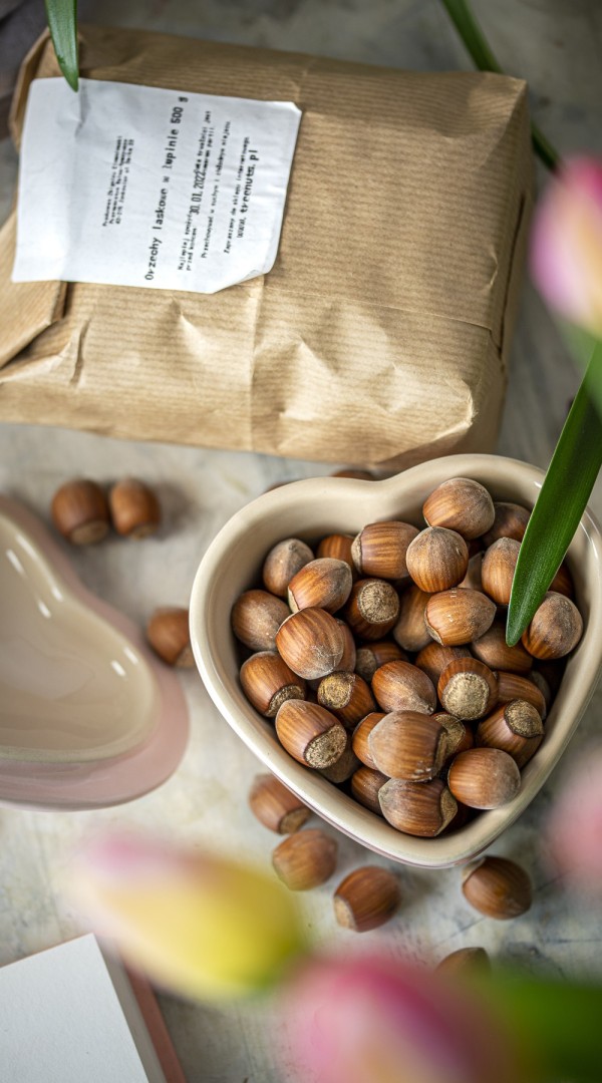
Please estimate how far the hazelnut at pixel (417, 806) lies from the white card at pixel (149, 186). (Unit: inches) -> Approximately 7.7 in.
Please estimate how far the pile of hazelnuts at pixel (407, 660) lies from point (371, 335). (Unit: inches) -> Approximately 3.8 in.
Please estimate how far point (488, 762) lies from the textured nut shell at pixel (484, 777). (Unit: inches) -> Approximately 0.2 in.
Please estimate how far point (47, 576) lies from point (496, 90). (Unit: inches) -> Approximately 8.3 in.
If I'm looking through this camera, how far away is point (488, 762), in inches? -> Roughly 13.7 in.
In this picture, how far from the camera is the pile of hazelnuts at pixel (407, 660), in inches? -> The pile of hazelnuts at pixel (407, 660) sits about 15.2 in away.
